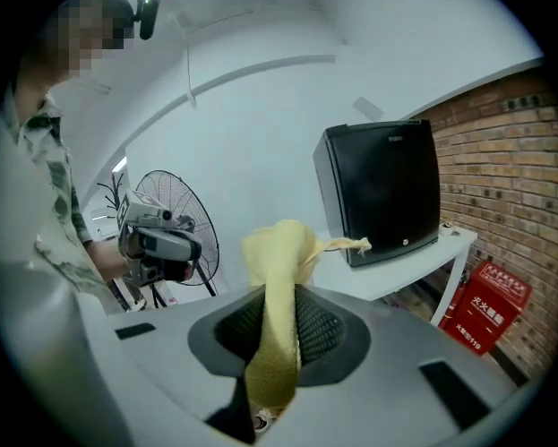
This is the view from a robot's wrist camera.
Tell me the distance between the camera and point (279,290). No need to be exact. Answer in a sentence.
The image puts point (279,290) at a depth of 0.10m.
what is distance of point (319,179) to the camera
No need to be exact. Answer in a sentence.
The depth of point (319,179) is 0.68m.
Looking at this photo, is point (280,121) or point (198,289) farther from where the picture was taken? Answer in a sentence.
Ranking point (280,121) and point (198,289) by depth, the farther comes out as point (198,289).
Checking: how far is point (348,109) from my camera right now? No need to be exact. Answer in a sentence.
The distance between the lens and point (348,109) is 0.80m.
